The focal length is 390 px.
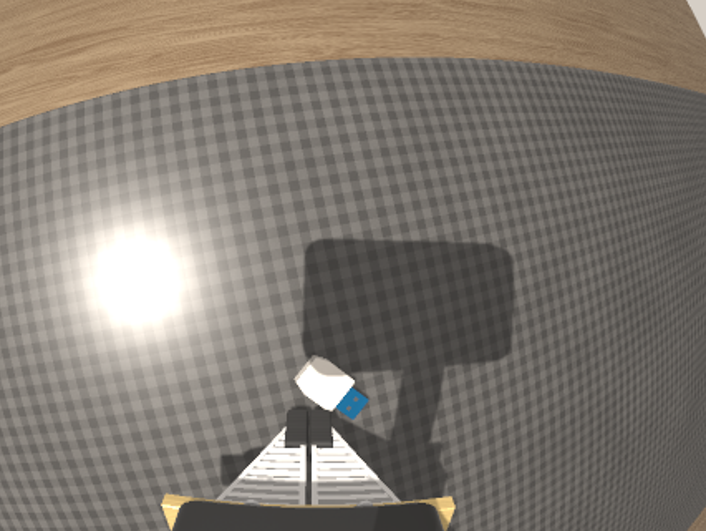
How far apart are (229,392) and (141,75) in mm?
1115

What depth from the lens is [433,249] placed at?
0.640 ft

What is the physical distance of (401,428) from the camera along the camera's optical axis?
18.5cm

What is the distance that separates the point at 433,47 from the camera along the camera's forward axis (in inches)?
47.66

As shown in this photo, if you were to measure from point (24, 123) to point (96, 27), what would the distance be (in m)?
1.181

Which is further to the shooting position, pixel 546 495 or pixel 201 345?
pixel 546 495

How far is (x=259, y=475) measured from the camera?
0.124 m

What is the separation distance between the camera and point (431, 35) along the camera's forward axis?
3.983 feet

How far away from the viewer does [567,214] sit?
0.744 ft

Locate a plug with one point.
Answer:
(330,387)

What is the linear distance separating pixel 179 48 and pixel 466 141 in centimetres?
110.3

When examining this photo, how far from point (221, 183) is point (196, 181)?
1.1 centimetres

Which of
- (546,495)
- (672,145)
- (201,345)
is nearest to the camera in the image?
(201,345)

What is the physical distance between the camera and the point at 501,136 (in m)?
0.214

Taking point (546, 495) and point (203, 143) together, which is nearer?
point (203, 143)

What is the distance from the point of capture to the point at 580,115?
0.790 feet

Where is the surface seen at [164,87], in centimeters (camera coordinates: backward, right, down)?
(-16.0, -8.9, -8.6)

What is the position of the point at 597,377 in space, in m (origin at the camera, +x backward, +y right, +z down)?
(-0.230, 0.171, 0.078)
